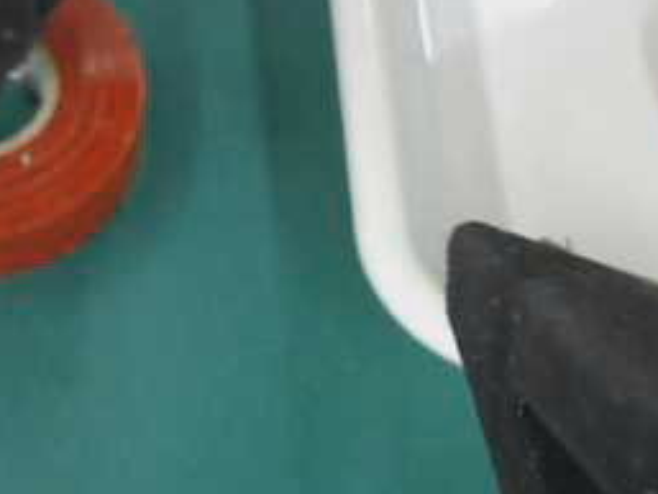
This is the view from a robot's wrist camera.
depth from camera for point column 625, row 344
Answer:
0.115 m
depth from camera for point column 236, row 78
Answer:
0.374 m
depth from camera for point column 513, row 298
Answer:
0.132 m
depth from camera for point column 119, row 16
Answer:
0.355 m
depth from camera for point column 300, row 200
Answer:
0.362 m
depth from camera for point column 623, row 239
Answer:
0.368 m
